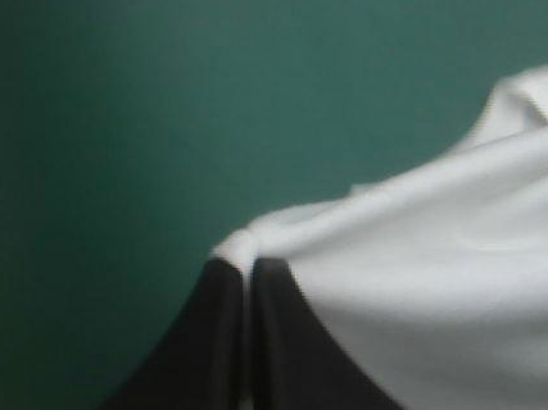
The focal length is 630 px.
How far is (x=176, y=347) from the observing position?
87 mm

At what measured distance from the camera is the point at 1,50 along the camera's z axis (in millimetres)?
486

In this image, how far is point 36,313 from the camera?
1.411ft

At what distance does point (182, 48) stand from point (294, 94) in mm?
97

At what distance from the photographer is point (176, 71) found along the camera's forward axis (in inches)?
19.21

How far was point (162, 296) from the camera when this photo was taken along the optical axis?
1.435 feet

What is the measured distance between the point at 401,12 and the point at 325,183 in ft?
0.536

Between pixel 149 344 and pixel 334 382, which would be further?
pixel 149 344

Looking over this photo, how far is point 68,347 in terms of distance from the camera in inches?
16.74

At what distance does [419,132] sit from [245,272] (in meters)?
0.393

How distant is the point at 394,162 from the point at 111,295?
0.223 meters

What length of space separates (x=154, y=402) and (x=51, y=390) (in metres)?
0.379

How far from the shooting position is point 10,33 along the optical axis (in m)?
0.491

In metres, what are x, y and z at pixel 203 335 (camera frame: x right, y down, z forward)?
(-0.010, 0.018, 0.090)

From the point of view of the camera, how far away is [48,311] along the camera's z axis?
43.1 cm

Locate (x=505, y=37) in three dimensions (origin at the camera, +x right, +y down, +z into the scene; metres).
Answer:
(0.184, -0.134, 0.508)

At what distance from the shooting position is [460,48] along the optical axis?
0.504 m

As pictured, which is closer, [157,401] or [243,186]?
[157,401]

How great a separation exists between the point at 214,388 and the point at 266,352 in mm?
13

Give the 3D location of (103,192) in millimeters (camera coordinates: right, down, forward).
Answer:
(-124, -9, 457)
